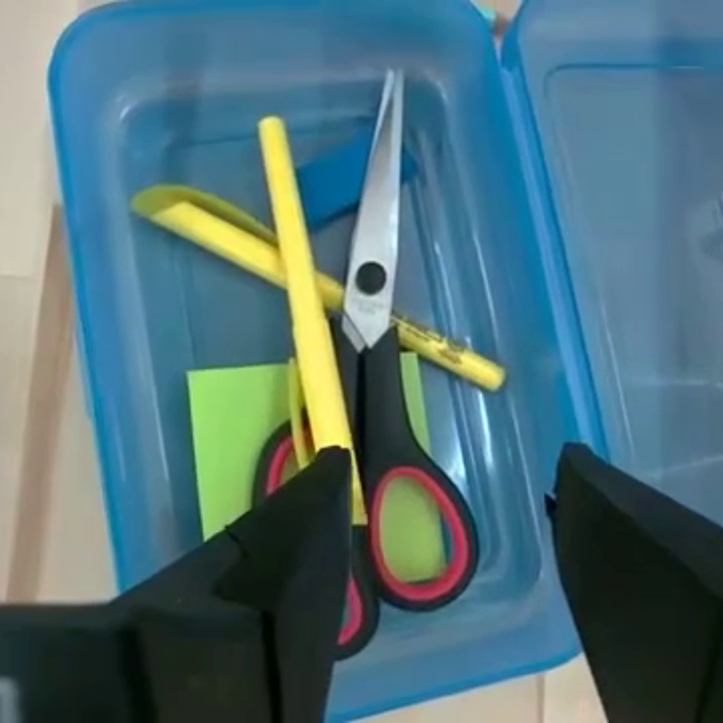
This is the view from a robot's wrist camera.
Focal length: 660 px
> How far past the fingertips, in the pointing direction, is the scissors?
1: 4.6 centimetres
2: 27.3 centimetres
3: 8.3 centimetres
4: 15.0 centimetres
3
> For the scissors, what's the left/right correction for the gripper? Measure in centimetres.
Left by 0.9 centimetres.
